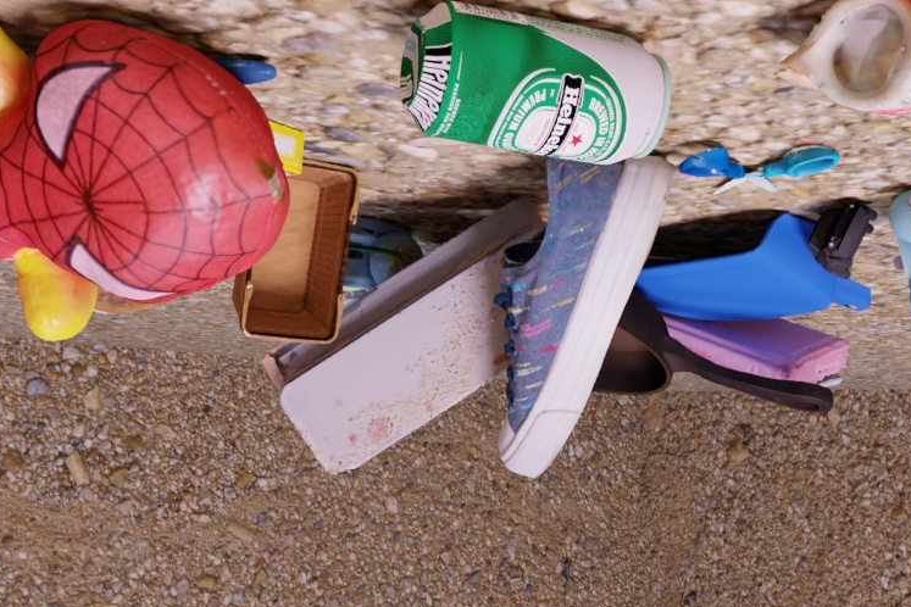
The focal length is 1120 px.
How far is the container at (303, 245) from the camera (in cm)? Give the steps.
Endpoints: (310, 159), (284, 341)
Real size ≈ 11.8 cm
Size in the image = sqrt((310 - 284)^2 + (341 - 159)^2) = 184 px
Depth = focal length * real size / size in the image = 1120 * 11.8 / 184 = 71.8 cm
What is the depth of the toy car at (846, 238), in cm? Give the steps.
Endpoints: (859, 201), (825, 270)
Real size ≈ 5.2 cm
Size in the image = sqrt((859 - 825)^2 + (270 - 201)^2) = 77 px
Depth = focal length * real size / size in the image = 1120 * 5.2 / 77 = 75.6 cm
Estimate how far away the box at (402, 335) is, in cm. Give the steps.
Endpoints: (278, 395), (542, 228)
Real size ≈ 21.6 cm
Size in the image = sqrt((542 - 278)^2 + (395 - 228)^2) = 312 px
Depth = focal length * real size / size in the image = 1120 * 21.6 / 312 = 77.5 cm
